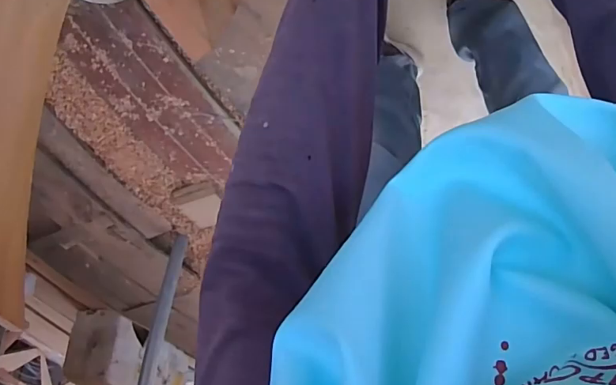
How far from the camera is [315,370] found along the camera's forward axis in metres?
0.186

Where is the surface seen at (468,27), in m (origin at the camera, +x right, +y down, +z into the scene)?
(0.269, -0.275, 0.754)

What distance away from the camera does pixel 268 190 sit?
266 millimetres

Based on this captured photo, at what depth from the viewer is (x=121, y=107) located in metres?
1.240

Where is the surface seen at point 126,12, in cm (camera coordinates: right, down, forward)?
(-42.7, -38.0, 99.6)

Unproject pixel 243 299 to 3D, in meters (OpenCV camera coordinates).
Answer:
(-0.037, 0.059, 0.263)

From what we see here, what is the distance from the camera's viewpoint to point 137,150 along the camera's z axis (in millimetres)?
1371

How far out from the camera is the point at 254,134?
0.917ft

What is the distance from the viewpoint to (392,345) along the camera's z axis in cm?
18.2

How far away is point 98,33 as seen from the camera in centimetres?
105.6

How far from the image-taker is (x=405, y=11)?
96.4cm

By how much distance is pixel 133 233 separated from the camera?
1.595 metres
